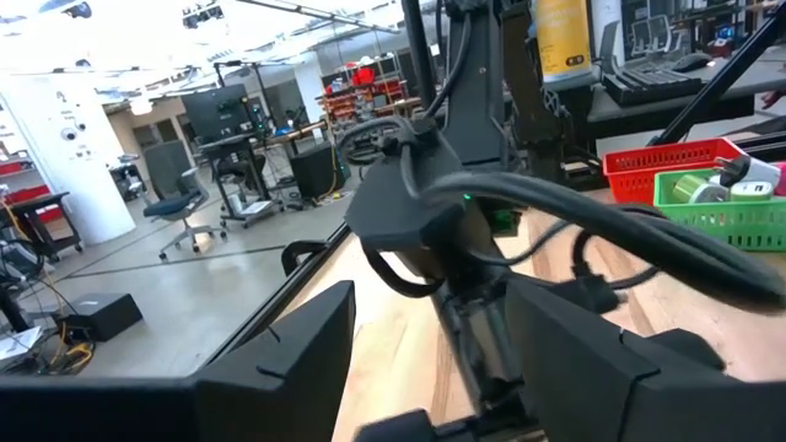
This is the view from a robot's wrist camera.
Q1. lateral offset of the green tray located at <746, 225> from the gripper fingers, in inches?
A1. Right: 12.6 inches.

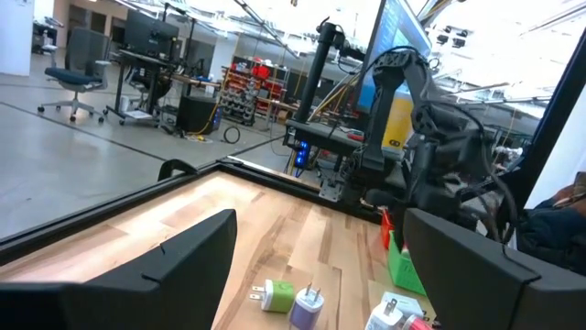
Q2. lateral offset of the green tray located at <401, 269> from the gripper fingers, in inches?
A2. Right: 6.5 inches.

